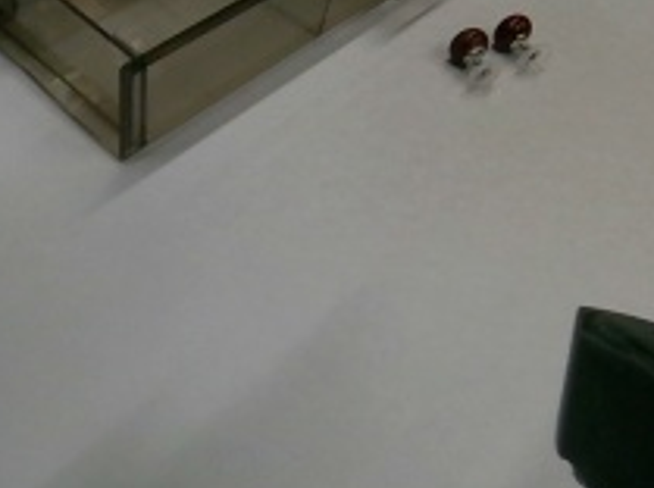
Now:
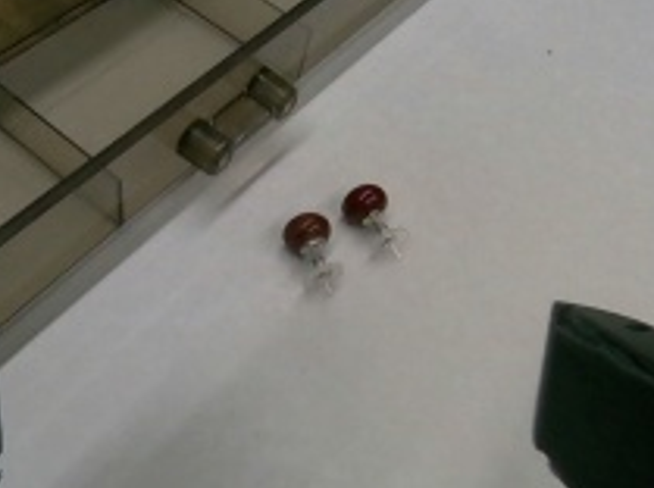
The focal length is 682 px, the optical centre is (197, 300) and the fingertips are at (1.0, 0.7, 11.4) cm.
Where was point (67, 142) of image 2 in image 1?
out of view
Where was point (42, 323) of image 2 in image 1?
[252, 101]
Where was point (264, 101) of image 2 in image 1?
out of view
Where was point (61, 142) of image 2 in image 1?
out of view
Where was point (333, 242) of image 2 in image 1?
[489, 55]
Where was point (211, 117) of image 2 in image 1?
out of view
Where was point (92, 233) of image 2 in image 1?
[294, 41]
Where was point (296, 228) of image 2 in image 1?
[462, 39]
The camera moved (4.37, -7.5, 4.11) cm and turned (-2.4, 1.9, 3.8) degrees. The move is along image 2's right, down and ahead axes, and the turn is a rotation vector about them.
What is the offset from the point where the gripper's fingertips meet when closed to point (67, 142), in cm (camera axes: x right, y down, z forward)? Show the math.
Match in image 1: out of view, so can't triangulate
Depth by eye ~ 16.8 cm
Right of the camera = (x - centre x) * depth / focal length = (67 - 197) * 16.8 / 682 = -3.2 cm
Down from the camera = (y - centre y) * depth / focal length = (142 - 300) * 16.8 / 682 = -3.9 cm
From the fingertips = (right, down, depth) - fingertips = (-3.2, -3.9, 16.8) - (1.0, 0.7, 11.4) = (-4.2, -4.6, 5.4) cm
Between the fingers? no
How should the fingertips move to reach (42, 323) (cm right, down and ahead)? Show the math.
Match in image 1: (252, 101)
Lens distortion: small
Corrected for the turn = (252, 101) rotated by (2.4, -1.9, -3.8) degrees = (215, 67)
Disparity in y = 67 - 323 = -256 px
Pixels from centre = 67 - 300 = -233 px
Depth = (focal length * move down - pixels from centre * move ahead) / disparity = (682 * (-7.5) - (-233) * 4.11) / (-256) = (-5115 - (-957.63)) / (-256) = -4157.37 / (-256) = 16.2 cm
Right of the camera = (x - centre x) * depth / focal length = (42 - 197) * 16.2 / 682 = -3.7 cm
Down from the camera = (y - centre y) * depth / focal length = (323 - 300) * 16.2 / 682 = 0.5 cm
From the fingertips = (right, down, depth) - fingertips = (-3.7, 0.5, 16.2) - (1.0, 0.7, 11.4) = (-4.7, -0.2, 4.8) cm
Between the fingers? no
